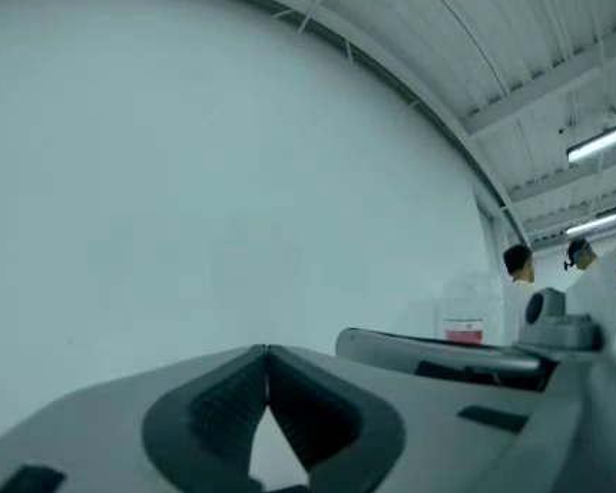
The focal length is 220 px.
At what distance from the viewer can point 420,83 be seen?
1.167m

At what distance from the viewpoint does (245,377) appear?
81mm

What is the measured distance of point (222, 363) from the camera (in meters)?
0.079

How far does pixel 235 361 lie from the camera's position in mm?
82

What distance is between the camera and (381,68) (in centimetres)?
110.1

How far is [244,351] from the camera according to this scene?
0.094 meters

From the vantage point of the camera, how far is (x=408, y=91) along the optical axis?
123.1cm

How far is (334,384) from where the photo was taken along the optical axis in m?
0.070

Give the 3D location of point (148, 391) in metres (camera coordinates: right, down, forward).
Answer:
(-0.051, 0.050, 0.052)

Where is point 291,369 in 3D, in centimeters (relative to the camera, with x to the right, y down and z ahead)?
(-0.6, 5.1, 8.4)

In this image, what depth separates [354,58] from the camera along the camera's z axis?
1.049 m

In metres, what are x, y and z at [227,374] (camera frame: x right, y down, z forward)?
(-0.029, 0.049, 0.070)
